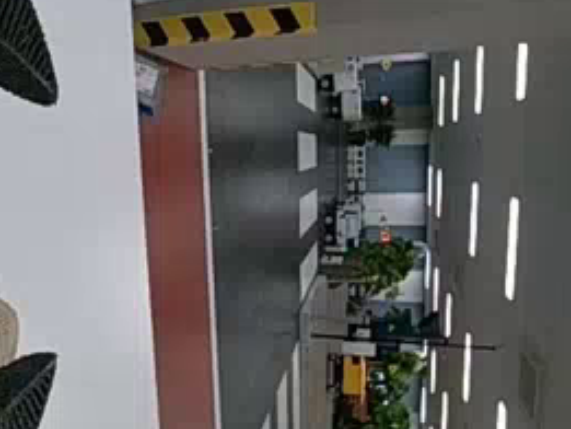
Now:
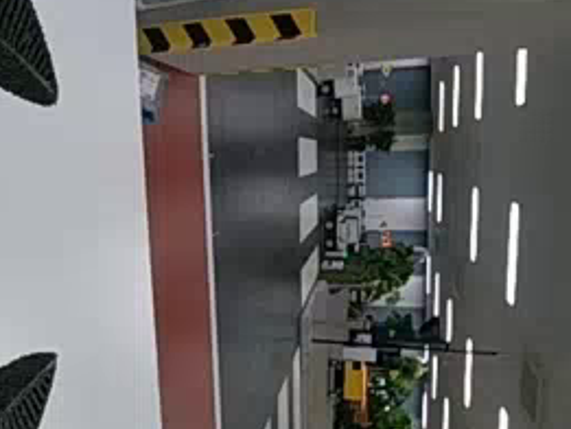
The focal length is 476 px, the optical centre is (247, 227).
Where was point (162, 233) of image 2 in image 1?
[162, 228]
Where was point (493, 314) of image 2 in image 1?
[492, 309]
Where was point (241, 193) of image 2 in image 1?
[241, 189]
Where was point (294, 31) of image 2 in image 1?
[293, 25]
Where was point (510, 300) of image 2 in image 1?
[509, 296]
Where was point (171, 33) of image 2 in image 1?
[170, 27]
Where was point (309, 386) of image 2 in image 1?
[308, 381]
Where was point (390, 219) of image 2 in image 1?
[390, 214]
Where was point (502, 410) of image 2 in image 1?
[500, 404]
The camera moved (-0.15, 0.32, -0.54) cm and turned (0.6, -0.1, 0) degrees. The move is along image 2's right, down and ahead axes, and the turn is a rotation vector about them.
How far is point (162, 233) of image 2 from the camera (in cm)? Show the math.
Match in image 1: (162, 228)
Lens distortion: small
With the camera's turn undone = (162, 228) rotated by (-0.6, 0.1, 0) degrees = (163, 233)
Shift in x = 163 - 162 = 1 px, too small to triangulate
Estimated depth ≈ 265.2 cm
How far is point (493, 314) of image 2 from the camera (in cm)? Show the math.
Match in image 1: (492, 309)
Lens distortion: small
With the camera's turn undone = (492, 309) rotated by (-0.6, 0.1, 0) degrees = (494, 314)
Shift in x = 494 - 493 = 1 px, too small to triangulate
Estimated depth ≈ 672.7 cm
